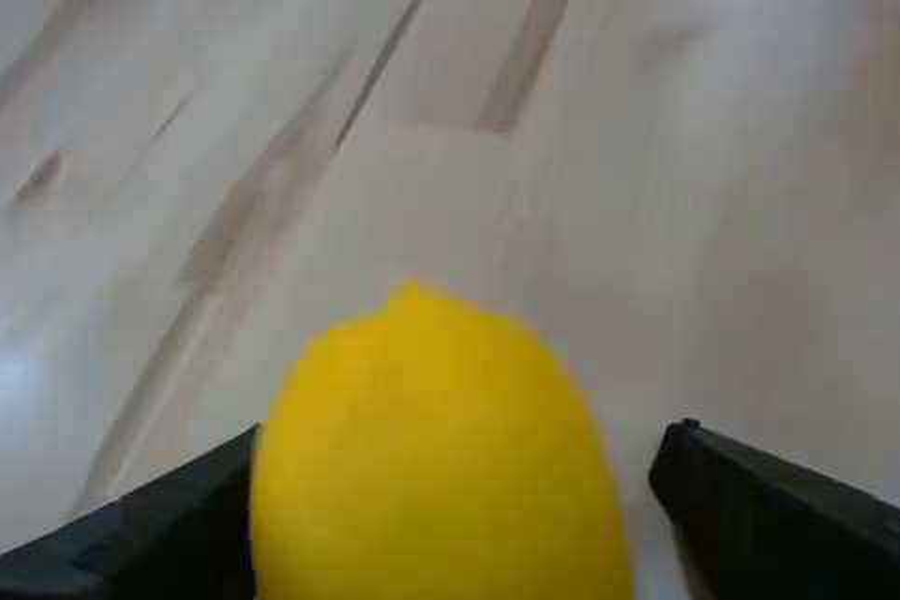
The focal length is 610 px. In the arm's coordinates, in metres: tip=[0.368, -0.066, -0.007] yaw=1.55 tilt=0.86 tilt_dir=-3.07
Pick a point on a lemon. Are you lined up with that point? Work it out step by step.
Lemon: pixel (437, 490)
Where the gripper would land, going straight down: (479, 449)
Offset right in the picture ≈ -0.005 m
Offset up in the picture ≈ -0.017 m
Picture right, in the arm's axes = (cos(yaw), sin(yaw)) = (cos(1.55), sin(1.55)) = (0.021, 1.000)
Picture up, in the arm's axes = (-sin(yaw), cos(yaw)) = (-1.000, 0.021)
Move = offset right × picture right + offset up × picture up = -0.005 × (0.021, 1.000) + (-0.017) × (-1.000, 0.021) = (0.017, -0.005) m
New position = tip + move = (0.368, -0.066) + (0.017, -0.005) = (0.385, -0.071) m
Distance to move = √(0.017² + (-0.005)²) = 0.018 m
Lined up (within 0.02 m)? 0.018 < 0.02, so yes
